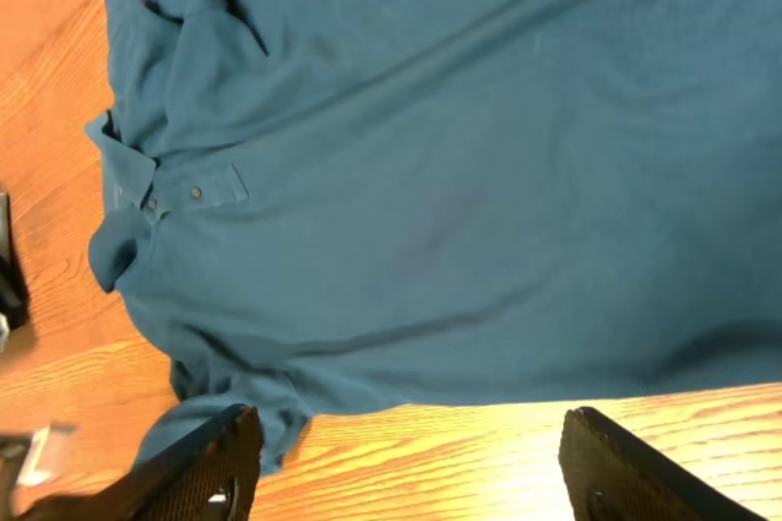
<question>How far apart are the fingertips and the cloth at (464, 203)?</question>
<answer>It measures 0.279 m.</answer>
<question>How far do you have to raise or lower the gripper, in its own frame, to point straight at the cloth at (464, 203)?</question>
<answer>You'd move 0.040 m down.</answer>
